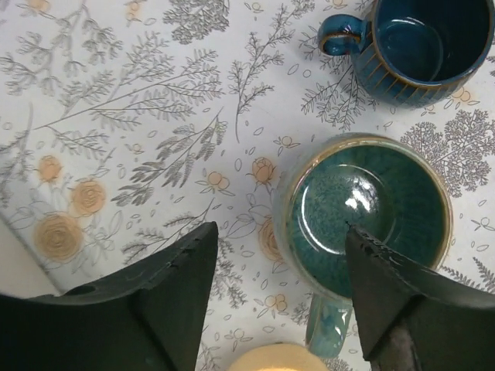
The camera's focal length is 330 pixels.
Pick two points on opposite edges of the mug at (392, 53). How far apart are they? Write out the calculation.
Real size ≈ 10.0 cm
Endpoints: (326, 53), (486, 53)
Apparent size = 486 − 326 = 160 px
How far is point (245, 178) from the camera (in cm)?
26.4
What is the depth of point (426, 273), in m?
0.090
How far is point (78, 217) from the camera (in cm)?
26.6
